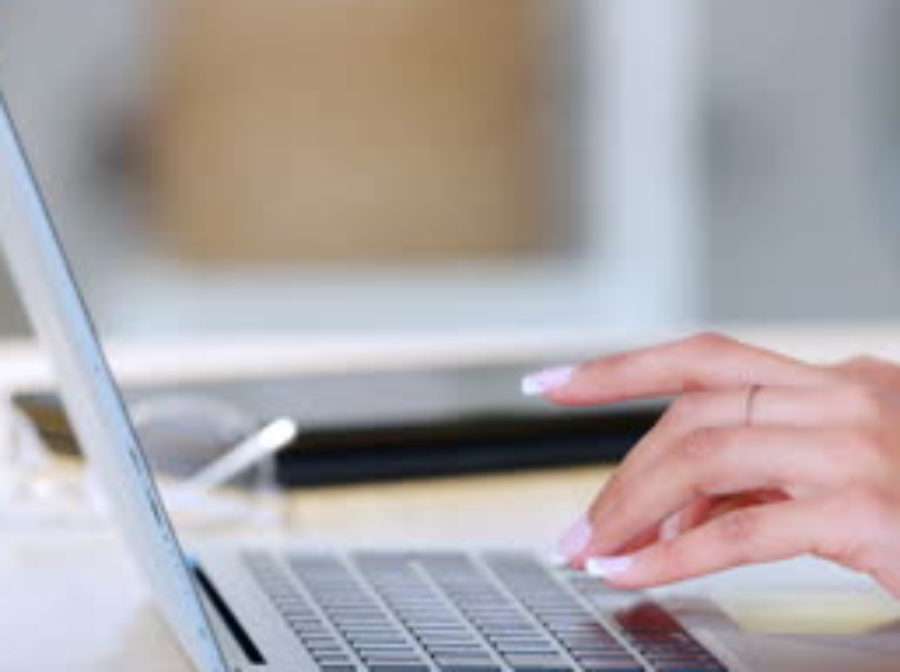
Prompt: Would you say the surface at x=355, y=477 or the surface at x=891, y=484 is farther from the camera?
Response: The surface at x=355, y=477

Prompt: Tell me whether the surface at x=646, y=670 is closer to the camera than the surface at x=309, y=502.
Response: Yes

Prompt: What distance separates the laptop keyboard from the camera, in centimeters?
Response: 109.1 centimetres

